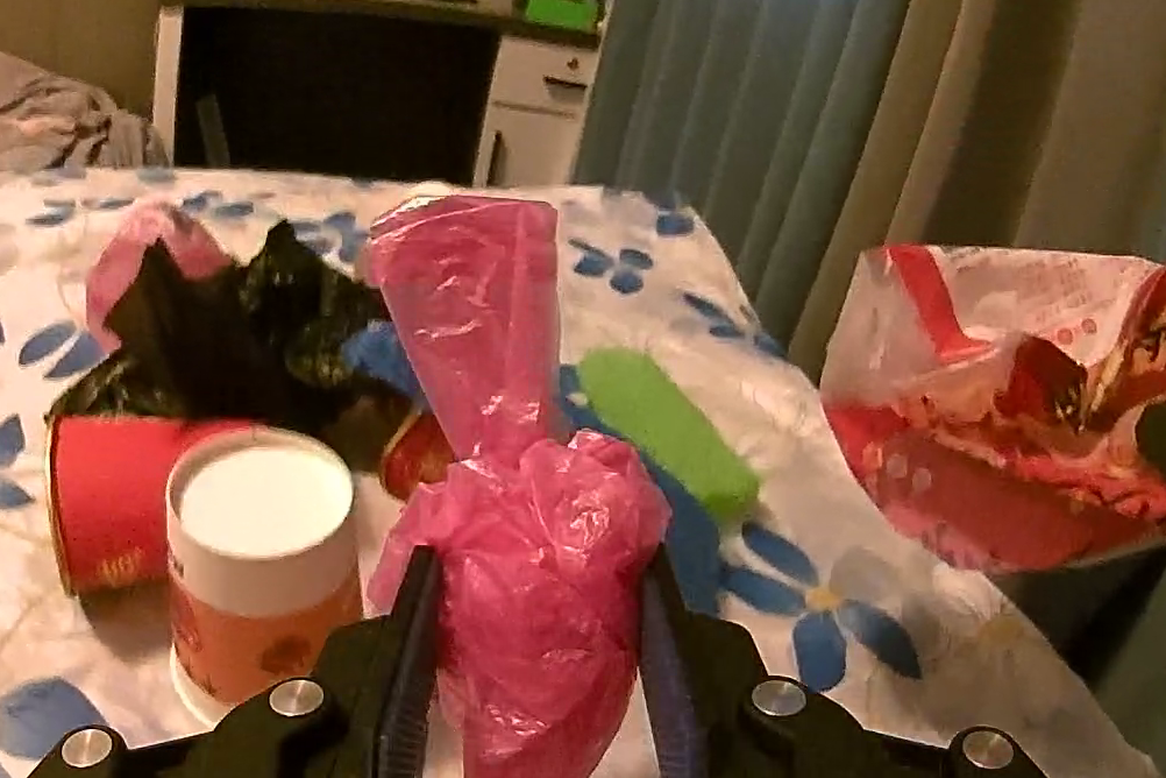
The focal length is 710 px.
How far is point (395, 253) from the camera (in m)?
0.134
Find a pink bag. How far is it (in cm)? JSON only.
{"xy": [544, 531], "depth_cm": 11.2}
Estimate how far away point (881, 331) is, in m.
0.209
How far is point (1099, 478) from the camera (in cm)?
15.5
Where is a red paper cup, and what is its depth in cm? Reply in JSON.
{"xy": [111, 467], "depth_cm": 20.2}
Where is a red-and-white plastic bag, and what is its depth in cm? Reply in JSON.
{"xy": [989, 383], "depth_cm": 18.0}
